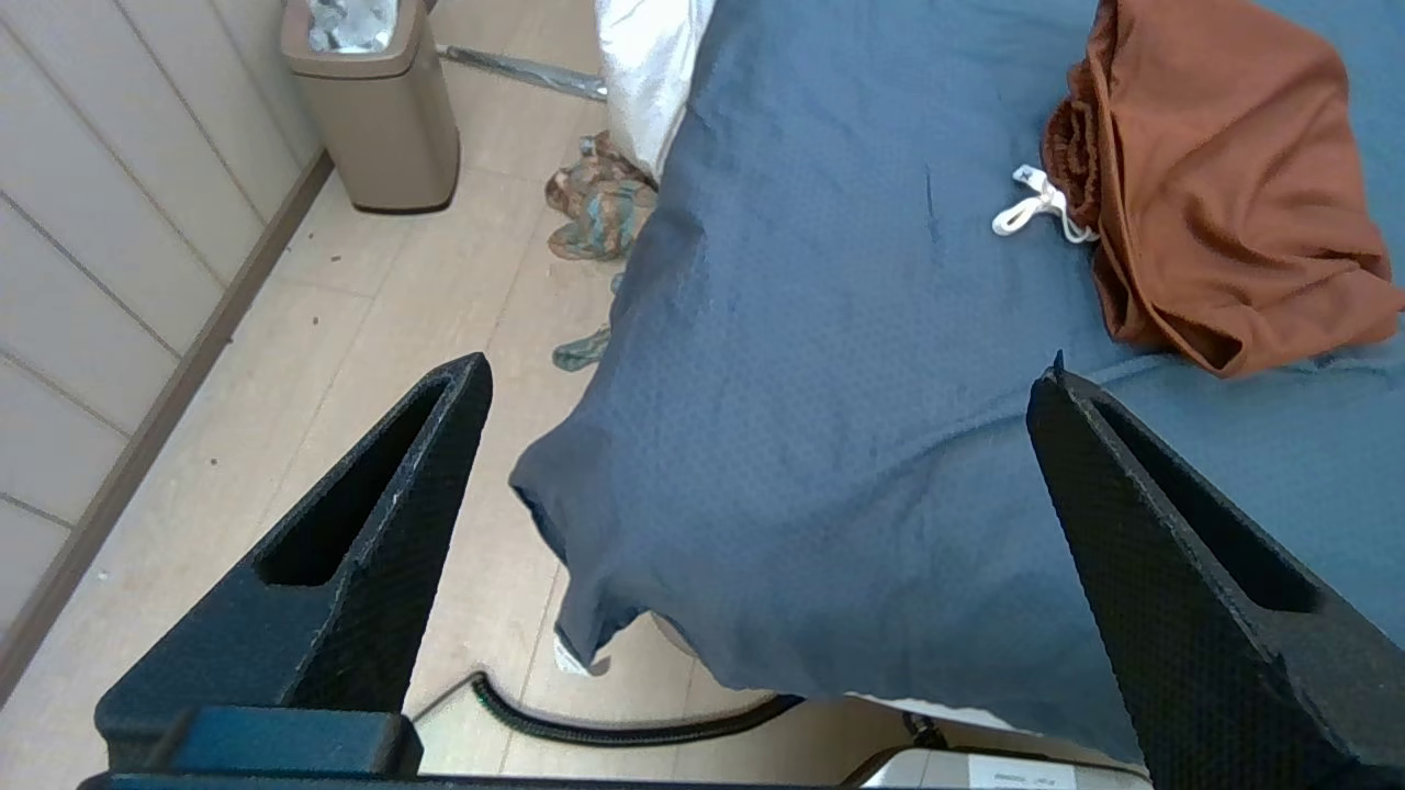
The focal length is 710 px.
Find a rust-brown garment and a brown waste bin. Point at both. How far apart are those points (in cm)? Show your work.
Rust-brown garment: pixel (1217, 187), depth: about 44.9 cm
Brown waste bin: pixel (374, 104), depth: about 93.8 cm
Offset across the image: about 81.0 cm
Depth offset = 93.8 - 44.9 = 48.9 cm
Distance = sqrt(offset across the image^2 + depth offset^2) = sqrt(81.0^2 + 48.9^2) = 94.6 cm
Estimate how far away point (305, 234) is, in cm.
102.4
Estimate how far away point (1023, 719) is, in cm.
42.4
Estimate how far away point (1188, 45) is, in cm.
47.1
